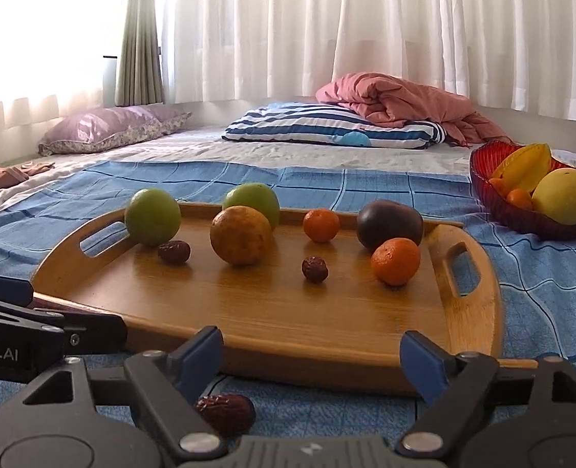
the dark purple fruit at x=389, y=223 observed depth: 34.2 cm.
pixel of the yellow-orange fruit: x=242, y=234
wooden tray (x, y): x=296, y=319
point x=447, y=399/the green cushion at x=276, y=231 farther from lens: Not visible.
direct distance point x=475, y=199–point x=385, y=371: 48.3 cm.
